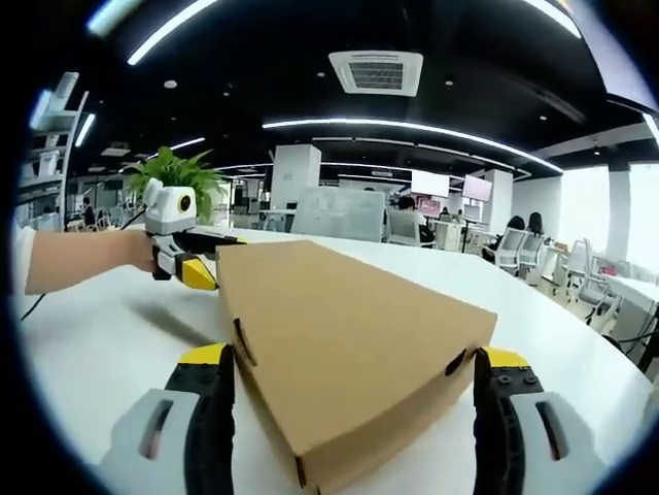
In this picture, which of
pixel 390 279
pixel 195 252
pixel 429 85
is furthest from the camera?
pixel 429 85

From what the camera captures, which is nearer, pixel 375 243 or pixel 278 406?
pixel 278 406

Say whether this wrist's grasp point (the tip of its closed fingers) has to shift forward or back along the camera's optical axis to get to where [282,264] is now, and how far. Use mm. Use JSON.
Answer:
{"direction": "forward", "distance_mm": 78}

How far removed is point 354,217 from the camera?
105.6 centimetres

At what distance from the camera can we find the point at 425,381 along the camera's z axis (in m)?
0.073

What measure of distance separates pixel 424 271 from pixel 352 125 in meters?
4.172

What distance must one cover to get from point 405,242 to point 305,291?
2396 millimetres

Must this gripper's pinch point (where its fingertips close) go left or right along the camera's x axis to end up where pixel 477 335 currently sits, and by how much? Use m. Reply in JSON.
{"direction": "right", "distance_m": 0.064}

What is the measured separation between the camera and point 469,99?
84.97 inches

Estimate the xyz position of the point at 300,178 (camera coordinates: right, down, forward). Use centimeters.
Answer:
(-102.0, -158.7, 452.2)

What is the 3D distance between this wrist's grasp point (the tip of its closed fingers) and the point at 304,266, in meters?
0.101

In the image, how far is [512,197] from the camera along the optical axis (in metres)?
4.627

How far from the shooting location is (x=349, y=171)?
530.3 centimetres

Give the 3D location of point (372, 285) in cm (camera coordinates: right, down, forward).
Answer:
(2.0, 2.7, 17.0)

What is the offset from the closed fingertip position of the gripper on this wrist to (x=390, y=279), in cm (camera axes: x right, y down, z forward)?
(2.7, -3.0, 5.7)

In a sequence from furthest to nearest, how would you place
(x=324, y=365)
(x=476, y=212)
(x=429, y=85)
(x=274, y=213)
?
1. (x=274, y=213)
2. (x=476, y=212)
3. (x=429, y=85)
4. (x=324, y=365)

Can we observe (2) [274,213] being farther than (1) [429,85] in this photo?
Yes

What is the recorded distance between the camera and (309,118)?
3425 mm

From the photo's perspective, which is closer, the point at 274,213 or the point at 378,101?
the point at 378,101

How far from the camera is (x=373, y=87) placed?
6.975 feet

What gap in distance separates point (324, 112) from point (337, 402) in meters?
4.041

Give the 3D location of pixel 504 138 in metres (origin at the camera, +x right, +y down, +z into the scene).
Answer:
(3.062, -2.182, 2.953)

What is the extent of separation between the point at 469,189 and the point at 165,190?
3.567m

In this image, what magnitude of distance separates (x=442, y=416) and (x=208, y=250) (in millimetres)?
346

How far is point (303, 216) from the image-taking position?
3.568 ft

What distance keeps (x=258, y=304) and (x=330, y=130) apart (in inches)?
189.57

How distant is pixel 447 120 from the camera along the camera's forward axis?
2.957 metres
